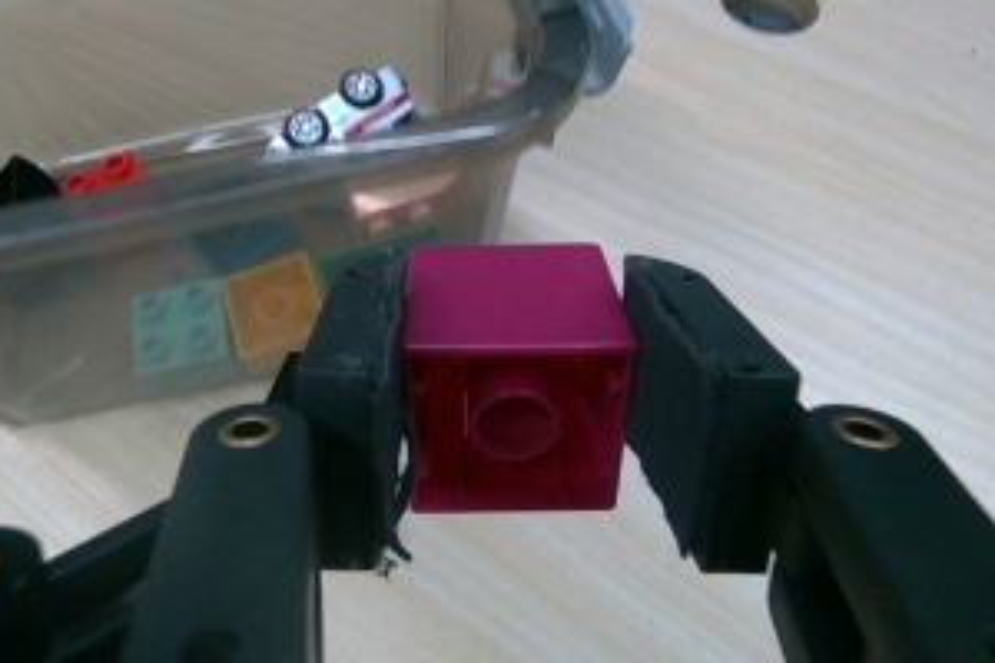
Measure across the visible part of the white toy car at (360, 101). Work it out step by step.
Physical span ≈ 5.1 cm
Endpoints: (284, 127), (407, 86)
Apparent span = √((407 − 284)² + (127 − 86)²) = 130 px
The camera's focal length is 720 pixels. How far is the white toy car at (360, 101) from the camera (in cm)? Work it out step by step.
Depth = focal length × physical span / apparent span = 720 × 5.1 / 130 = 28.2 cm
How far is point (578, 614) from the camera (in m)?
0.22
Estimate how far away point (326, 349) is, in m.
0.08
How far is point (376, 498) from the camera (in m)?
0.07
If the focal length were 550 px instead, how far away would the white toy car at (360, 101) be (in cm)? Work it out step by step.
Depth = focal length × physical span / apparent span = 550 × 5.1 / 130 = 21.6 cm
